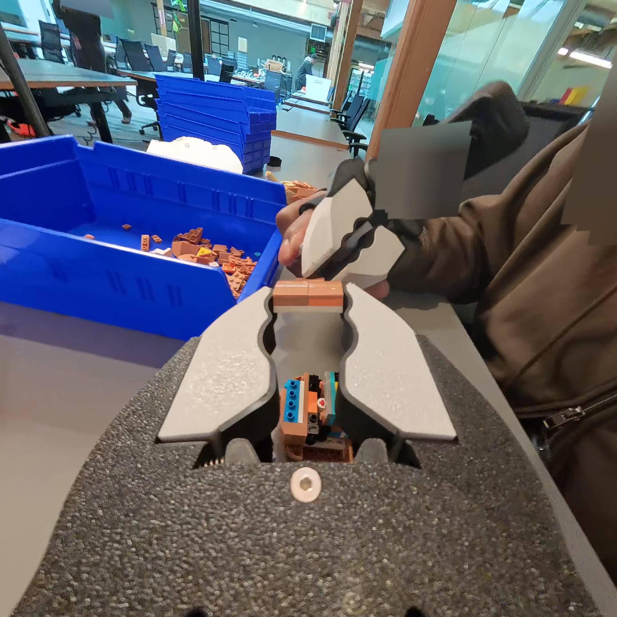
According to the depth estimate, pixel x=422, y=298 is 38cm from the camera.
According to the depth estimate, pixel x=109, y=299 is 22cm from the camera.
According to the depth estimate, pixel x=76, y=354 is 22cm from the camera.
